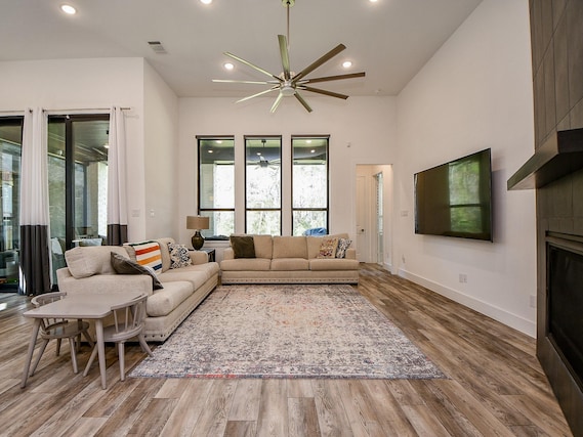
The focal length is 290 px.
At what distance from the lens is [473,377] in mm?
2086

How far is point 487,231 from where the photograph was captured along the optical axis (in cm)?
331

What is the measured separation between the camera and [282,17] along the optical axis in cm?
360

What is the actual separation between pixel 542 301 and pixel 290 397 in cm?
202

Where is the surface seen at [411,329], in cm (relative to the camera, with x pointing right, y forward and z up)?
(122, 298, -113)

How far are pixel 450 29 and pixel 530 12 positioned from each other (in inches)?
74.6

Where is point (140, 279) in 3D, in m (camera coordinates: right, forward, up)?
(-1.42, 2.63, -0.58)

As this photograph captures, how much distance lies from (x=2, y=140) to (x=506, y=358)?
23.7 feet

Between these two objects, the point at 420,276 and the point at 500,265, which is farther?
the point at 420,276

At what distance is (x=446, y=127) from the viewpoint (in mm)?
4319

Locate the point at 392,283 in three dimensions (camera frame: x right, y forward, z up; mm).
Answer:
(1769, 5121, -1154)

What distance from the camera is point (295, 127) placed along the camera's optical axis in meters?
6.11

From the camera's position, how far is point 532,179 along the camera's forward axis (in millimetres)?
1828

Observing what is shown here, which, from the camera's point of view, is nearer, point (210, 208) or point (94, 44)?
point (94, 44)

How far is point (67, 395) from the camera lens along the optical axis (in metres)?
1.77

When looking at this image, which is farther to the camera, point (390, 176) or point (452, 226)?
point (390, 176)

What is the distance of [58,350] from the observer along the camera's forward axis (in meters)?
2.26

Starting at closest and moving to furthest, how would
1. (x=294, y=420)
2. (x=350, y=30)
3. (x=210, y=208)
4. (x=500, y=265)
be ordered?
(x=294, y=420)
(x=500, y=265)
(x=350, y=30)
(x=210, y=208)

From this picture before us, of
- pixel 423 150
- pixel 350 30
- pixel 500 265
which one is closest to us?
pixel 500 265

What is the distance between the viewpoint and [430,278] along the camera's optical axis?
4712 mm

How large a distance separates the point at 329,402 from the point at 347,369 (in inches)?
16.2

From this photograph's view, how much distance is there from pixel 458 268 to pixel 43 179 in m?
6.26

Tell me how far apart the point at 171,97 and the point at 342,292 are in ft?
16.1
